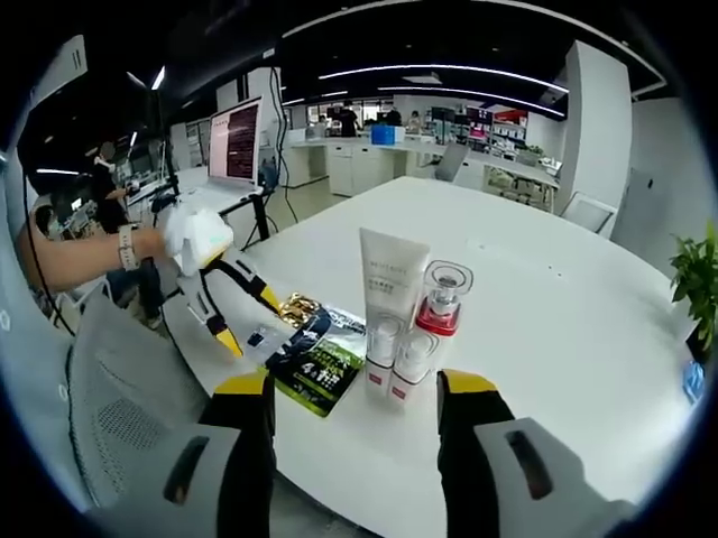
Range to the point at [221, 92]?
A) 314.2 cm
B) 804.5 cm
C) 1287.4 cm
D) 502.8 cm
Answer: A
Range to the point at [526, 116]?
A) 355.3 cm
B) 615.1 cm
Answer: A
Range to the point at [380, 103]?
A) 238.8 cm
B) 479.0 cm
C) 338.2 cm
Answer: B
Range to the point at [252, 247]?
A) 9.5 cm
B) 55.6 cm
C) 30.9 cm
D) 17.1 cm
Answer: B
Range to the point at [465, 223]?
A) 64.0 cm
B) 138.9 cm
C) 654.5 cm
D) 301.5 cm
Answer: A
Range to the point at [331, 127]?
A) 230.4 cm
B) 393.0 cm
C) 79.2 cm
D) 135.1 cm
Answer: B
